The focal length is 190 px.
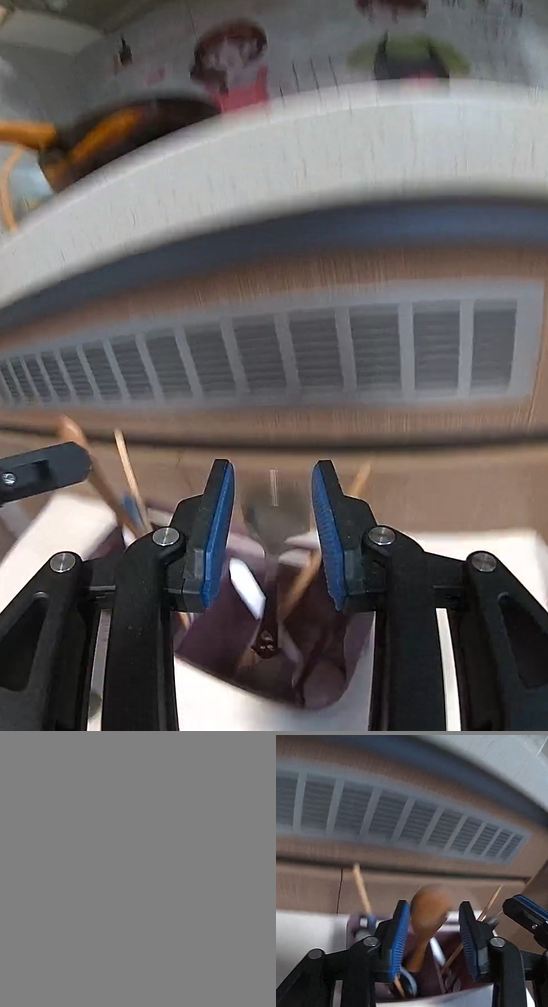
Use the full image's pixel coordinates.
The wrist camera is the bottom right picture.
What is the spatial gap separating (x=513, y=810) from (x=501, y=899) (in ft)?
0.867

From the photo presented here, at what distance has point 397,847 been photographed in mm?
224

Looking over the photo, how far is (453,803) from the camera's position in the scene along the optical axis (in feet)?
0.662

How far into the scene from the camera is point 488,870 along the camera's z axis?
0.321 m

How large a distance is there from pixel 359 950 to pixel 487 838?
0.798ft

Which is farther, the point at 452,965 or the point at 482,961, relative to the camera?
the point at 452,965

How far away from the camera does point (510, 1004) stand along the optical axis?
0.043 m

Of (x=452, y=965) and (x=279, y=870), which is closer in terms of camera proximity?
(x=279, y=870)

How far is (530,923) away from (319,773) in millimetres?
229

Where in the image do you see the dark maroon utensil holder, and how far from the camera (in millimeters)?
(453,983), 239 millimeters

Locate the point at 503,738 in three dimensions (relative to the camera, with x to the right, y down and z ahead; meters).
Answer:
(0.083, -0.124, 0.129)

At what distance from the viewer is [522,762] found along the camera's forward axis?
15.2 centimetres

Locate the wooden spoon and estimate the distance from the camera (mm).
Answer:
[427,922], 121 mm

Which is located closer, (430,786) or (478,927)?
(478,927)

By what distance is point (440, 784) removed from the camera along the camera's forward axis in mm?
180

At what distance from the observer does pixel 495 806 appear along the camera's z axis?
0.221 meters

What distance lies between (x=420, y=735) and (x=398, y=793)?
6.6 cm

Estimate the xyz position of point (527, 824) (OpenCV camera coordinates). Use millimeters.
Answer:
(194, -76, 267)

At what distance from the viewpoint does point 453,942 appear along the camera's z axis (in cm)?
23.1
